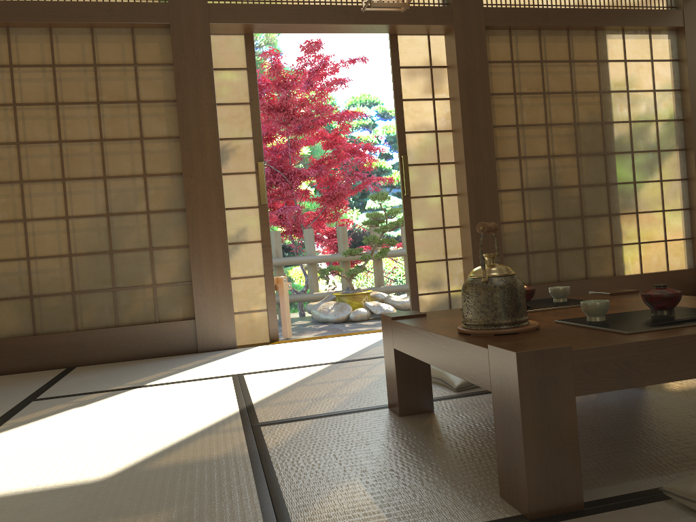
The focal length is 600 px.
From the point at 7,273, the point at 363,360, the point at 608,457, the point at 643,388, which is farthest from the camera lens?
the point at 7,273

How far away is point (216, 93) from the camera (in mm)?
4305

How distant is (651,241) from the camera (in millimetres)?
4980

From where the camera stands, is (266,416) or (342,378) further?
(342,378)

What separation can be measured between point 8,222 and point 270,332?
187 cm

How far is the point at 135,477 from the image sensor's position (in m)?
1.70

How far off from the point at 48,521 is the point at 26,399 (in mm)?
1733

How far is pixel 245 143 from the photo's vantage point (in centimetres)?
435

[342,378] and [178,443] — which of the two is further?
[342,378]

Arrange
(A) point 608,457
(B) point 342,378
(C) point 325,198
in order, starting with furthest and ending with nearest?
1. (C) point 325,198
2. (B) point 342,378
3. (A) point 608,457

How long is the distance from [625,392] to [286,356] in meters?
1.98

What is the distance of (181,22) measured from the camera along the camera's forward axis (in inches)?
160

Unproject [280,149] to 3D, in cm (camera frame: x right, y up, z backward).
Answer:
(-87, 143, -772)

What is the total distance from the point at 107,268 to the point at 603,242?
3.79 metres

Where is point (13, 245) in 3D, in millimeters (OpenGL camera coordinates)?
(-2165, 103, -3899)

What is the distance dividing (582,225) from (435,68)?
1714 millimetres

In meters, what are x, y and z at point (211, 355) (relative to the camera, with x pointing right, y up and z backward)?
(-0.89, -0.61, -3.90)

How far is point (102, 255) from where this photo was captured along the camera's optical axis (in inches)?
158

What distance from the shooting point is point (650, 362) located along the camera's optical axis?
4.32 ft

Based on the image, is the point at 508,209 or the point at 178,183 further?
the point at 508,209

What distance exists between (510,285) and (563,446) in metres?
0.45

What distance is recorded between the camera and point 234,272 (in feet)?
14.2

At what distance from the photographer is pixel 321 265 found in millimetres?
10795
